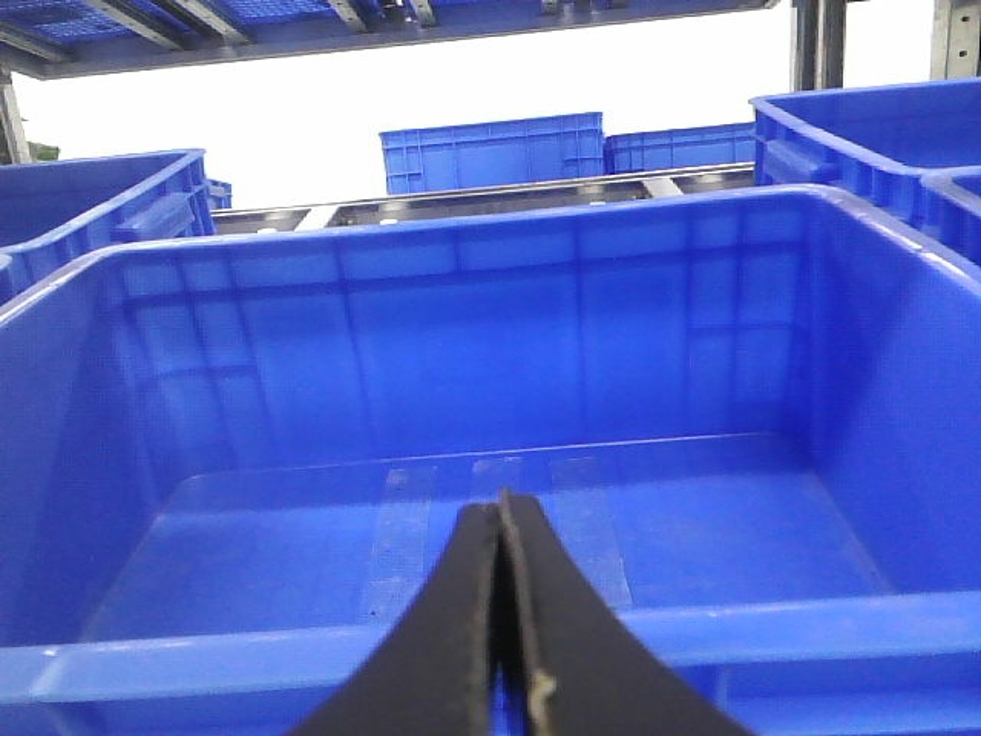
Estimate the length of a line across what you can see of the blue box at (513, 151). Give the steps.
Actual size: about 42.3 cm
Edge pixels: (384, 164), (601, 143)
Apparent size = sqrt((601 - 384)^2 + (164 - 143)^2) = 218 px
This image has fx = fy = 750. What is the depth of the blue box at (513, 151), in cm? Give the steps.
Distance = focal length * actual size / apparent size = 750 * 42.3 / 218 = 145.5 cm
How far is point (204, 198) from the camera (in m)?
0.73
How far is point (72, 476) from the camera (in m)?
0.39
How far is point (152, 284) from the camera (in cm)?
44.9
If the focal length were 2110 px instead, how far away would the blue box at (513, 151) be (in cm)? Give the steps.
Distance = focal length * actual size / apparent size = 2110 * 42.3 / 218 = 409.4 cm
